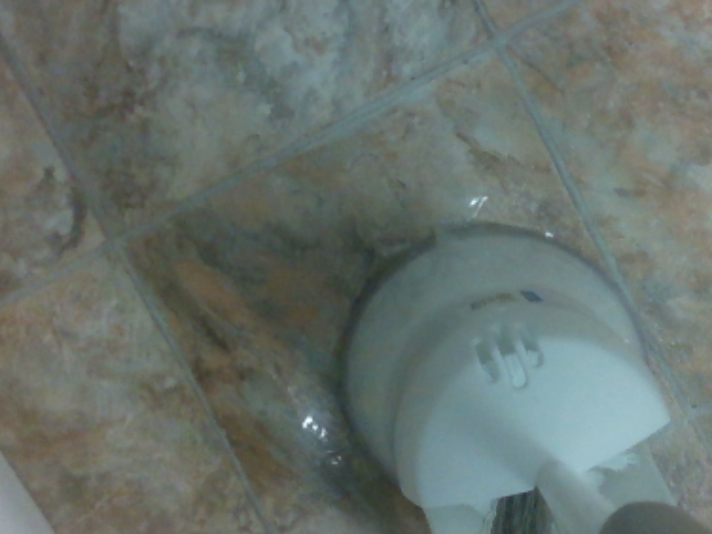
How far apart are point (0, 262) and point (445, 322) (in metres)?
0.215

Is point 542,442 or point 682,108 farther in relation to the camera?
point 682,108

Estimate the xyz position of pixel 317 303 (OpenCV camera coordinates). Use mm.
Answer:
(-17, 17, 521)

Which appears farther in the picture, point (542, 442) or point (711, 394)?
point (711, 394)

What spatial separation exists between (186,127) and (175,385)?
0.116 metres

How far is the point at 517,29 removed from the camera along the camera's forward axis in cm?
50.5

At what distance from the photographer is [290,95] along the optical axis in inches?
20.11

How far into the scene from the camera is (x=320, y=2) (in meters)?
0.506

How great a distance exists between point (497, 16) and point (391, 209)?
3.87 inches

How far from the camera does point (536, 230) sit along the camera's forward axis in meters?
0.515

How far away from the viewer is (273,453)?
1.729 ft

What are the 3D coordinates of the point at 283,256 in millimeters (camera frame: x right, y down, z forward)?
(-33, -5, 519)

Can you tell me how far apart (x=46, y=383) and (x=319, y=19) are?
0.661 ft

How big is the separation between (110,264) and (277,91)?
10.6 cm

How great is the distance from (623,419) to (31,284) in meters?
0.282

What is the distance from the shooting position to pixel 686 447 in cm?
52.4

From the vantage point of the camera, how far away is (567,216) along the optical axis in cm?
51.4

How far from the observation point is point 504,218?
0.514 m

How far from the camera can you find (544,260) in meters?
0.491

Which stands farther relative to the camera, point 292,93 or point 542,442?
point 292,93

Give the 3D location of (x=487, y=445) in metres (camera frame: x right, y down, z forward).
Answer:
(0.041, 0.056, 0.357)
